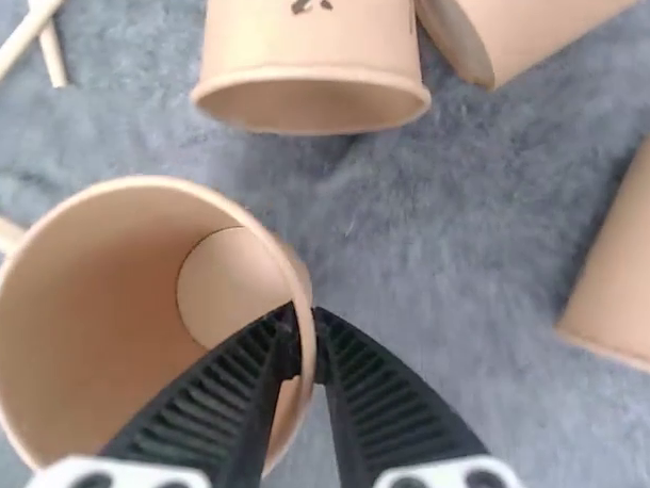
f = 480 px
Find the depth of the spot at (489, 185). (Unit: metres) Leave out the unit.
0.20
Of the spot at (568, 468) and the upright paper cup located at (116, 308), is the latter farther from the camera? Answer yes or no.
no
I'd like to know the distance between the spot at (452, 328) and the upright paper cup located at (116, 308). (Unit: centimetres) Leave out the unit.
14
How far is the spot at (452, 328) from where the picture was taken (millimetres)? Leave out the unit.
213
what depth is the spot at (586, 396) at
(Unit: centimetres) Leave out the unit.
22
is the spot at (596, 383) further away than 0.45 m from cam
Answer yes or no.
no
